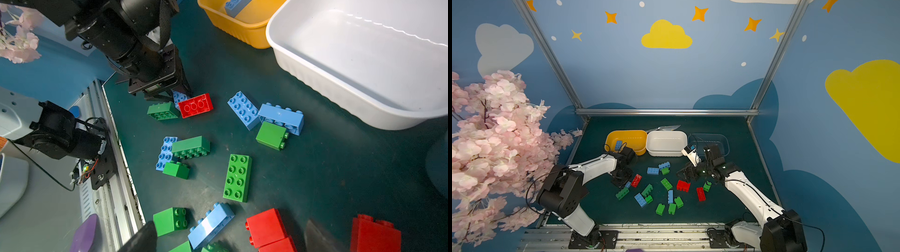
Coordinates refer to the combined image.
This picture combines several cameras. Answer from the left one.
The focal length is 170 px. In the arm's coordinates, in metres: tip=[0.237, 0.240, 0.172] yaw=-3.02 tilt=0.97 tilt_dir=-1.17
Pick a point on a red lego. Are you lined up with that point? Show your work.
Red lego: pixel (195, 105)
Where the gripper would land if it went straight down: (265, 223)
Error right in the picture ≈ -0.123 m
Error up in the picture ≈ 0.201 m
Picture right, in the arm's axes = (cos(yaw), sin(yaw)) = (cos(-3.02), sin(-3.02)) = (-0.993, -0.121)
Picture up, in the arm's axes = (-sin(yaw), cos(yaw)) = (0.121, -0.993)
Move = error right × picture right + error up × picture up = -0.123 × (-0.993, -0.121) + 0.201 × (0.121, -0.993) = (0.146, -0.185) m
New position = tip + move = (0.237, 0.240) + (0.146, -0.185) = (0.383, 0.055) m
Length of the move = √(0.146² + (-0.185)²) = 0.236 m
Lined up (within 0.02 m)? 0.236 ≥ 0.02, so no
